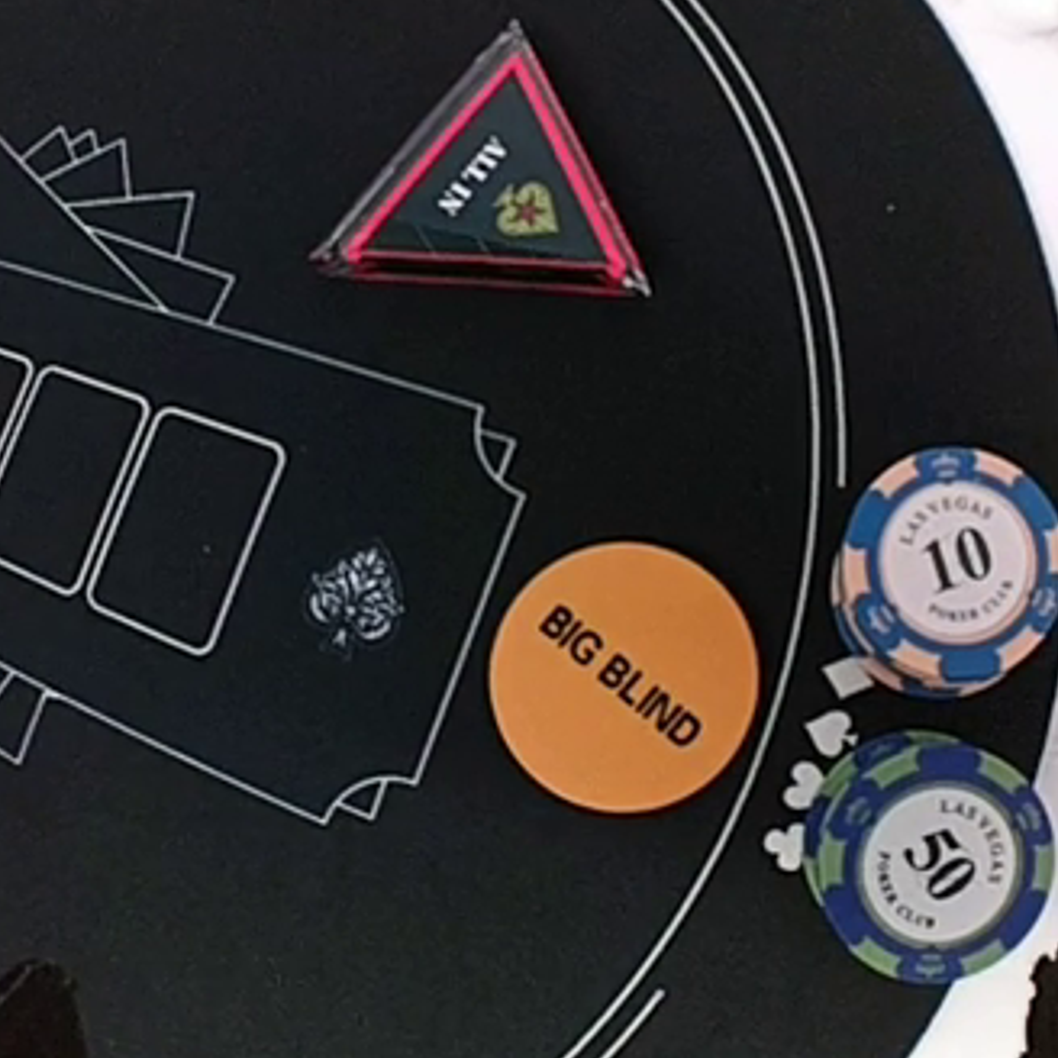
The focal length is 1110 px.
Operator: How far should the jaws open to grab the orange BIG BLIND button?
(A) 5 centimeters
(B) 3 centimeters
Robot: A
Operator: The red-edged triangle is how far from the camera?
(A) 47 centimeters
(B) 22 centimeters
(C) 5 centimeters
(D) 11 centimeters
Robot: B
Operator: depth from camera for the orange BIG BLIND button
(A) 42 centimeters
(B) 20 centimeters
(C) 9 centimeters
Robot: B
